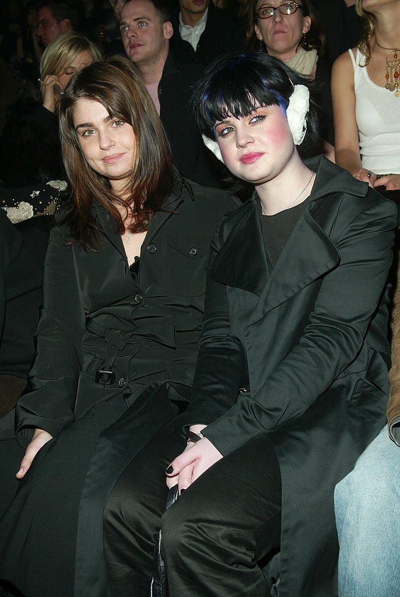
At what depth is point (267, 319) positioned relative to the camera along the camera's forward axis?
5.95ft

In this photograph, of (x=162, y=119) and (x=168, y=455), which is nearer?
(x=168, y=455)

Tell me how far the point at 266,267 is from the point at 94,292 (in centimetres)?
60

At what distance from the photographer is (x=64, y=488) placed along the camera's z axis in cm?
177

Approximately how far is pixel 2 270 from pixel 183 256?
0.64 m

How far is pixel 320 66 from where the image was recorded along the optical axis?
323 centimetres

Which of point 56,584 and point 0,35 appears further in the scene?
point 0,35

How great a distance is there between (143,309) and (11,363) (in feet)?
2.00

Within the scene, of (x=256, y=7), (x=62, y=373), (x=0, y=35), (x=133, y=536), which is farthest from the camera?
(x=0, y=35)

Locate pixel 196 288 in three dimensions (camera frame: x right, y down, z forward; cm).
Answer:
(-1, -3, 212)

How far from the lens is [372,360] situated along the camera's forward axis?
70.2 inches

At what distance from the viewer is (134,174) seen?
219cm

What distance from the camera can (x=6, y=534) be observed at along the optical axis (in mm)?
1782

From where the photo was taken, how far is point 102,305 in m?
2.15

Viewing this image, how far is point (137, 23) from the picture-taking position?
3621 millimetres

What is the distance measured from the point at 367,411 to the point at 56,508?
86 centimetres

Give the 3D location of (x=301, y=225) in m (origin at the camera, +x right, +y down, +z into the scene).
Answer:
(0.28, -0.20, 1.79)

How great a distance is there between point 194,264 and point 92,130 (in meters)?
0.56

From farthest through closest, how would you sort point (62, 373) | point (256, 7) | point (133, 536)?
point (256, 7)
point (62, 373)
point (133, 536)

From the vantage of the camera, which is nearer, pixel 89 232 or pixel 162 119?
pixel 89 232

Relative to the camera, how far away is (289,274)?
1776 mm

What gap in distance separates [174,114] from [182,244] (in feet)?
4.85

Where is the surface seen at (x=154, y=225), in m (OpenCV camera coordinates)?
(-0.15, -0.24, 2.15)
